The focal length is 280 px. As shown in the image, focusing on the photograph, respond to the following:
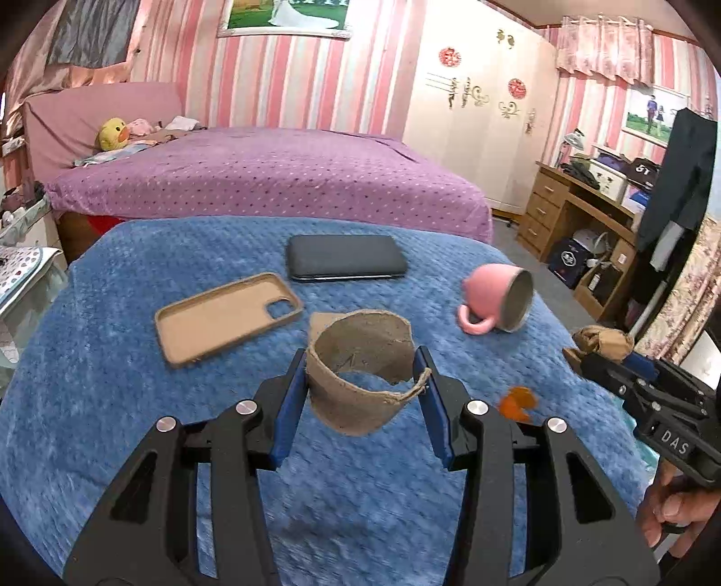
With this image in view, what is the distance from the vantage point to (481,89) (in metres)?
1.833

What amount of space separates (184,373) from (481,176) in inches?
108.20

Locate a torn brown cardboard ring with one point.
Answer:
(361, 392)

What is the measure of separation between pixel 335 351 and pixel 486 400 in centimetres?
18.2

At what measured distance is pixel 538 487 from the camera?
0.049 metres

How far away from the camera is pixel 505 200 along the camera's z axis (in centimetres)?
249.8

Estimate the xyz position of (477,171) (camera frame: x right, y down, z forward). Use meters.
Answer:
(1.106, -1.092, 2.305)

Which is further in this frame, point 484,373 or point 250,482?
point 484,373

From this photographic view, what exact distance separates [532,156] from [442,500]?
10.135 feet

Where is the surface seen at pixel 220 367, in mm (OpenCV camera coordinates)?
(-120, 68, 211)

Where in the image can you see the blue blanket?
(113, 383)

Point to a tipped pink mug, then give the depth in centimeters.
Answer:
(496, 302), 28.0 centimeters

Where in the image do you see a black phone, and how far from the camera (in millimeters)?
[345, 264], 343 millimeters

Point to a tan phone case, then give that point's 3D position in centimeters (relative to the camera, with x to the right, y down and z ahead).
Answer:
(225, 320), at (-13.2, 3.3, 25.0)

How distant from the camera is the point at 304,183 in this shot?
0.879 meters

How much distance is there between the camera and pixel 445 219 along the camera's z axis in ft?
3.353

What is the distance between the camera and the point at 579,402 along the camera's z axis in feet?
0.723

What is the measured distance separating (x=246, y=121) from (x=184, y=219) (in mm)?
2568

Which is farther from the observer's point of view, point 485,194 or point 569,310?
point 485,194

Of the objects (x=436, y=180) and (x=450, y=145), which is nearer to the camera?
(x=436, y=180)

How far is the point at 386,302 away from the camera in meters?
0.318

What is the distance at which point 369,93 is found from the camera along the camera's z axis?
228.3 cm
